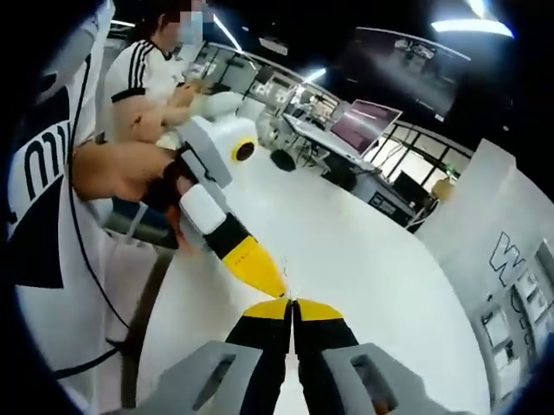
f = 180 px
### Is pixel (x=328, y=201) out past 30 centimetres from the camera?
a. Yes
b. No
a.

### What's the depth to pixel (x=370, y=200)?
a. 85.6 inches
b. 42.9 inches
a.

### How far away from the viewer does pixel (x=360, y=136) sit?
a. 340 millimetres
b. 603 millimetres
b.

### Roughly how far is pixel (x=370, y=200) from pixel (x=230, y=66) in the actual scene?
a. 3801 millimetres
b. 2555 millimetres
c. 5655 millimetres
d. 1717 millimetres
c.

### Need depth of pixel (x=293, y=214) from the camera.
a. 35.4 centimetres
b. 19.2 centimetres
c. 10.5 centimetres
a.

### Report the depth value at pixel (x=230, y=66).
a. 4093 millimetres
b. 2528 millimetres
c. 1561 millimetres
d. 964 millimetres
a.

